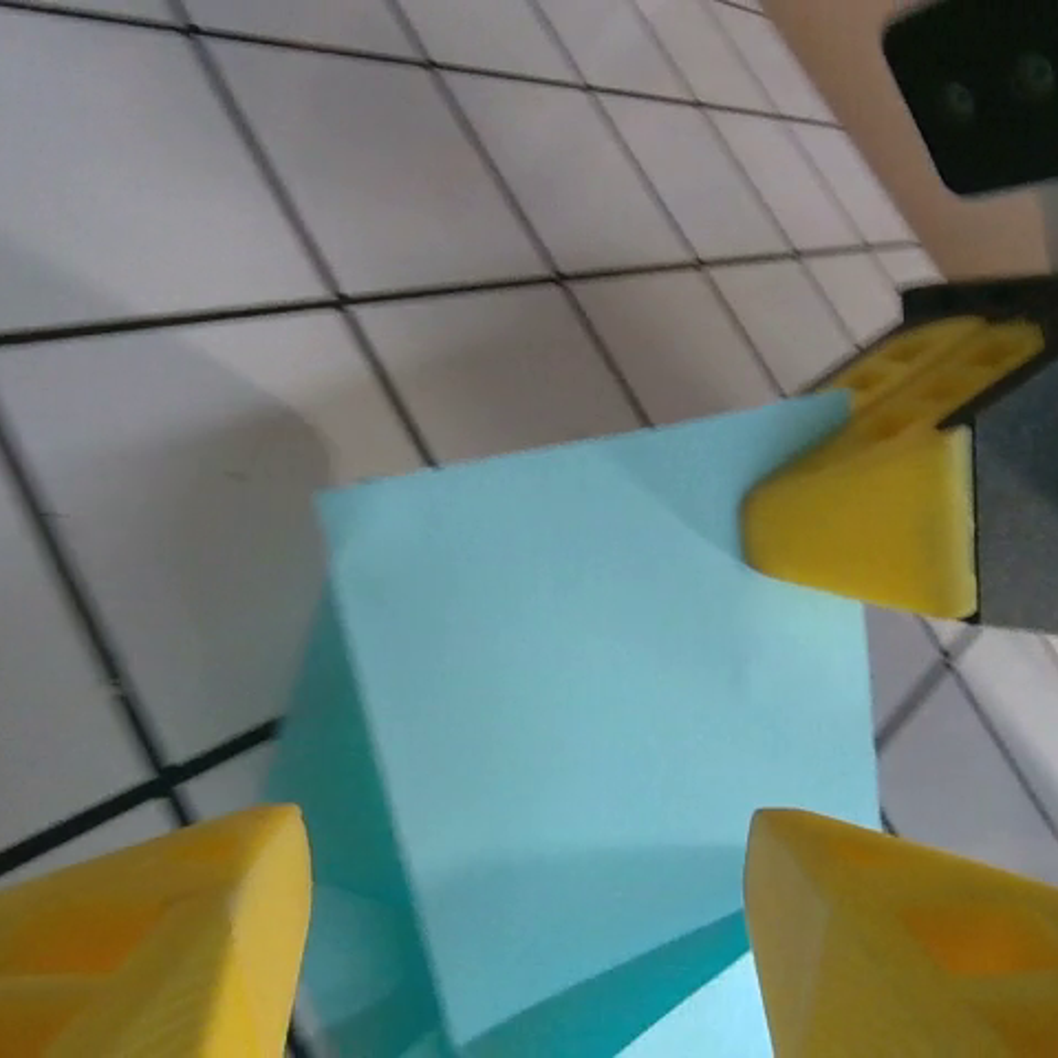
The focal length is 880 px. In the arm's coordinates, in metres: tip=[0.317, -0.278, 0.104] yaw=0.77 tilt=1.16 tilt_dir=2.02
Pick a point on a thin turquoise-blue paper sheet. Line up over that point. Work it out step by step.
Thin turquoise-blue paper sheet: pixel (556, 695)
Where the gripper would land: (220, 960)
Error right in the image ≈ 0.031 m
Error up in the image ≈ 0.037 m
Image right, in the arm's axes = (cos(yaw), sin(yaw)) = (cos(0.77), sin(0.77)) = (0.718, 0.696)
Image up, in the arm's axes = (-sin(yaw), cos(yaw)) = (-0.696, 0.718)
Move = error right * image right + error up * image up = 0.031 * (0.718, 0.696) + 0.037 * (-0.696, 0.718) = (-0.003, 0.048) m
Target = tip + move = (0.317, -0.278) + (-0.003, 0.048) = (0.314, -0.230) m
Length of the move = sqrt((-0.003)^2 + 0.048^2) = 0.048 m
Lined up before the move (within 0.02 m)? 0.048 >= 0.02, so no
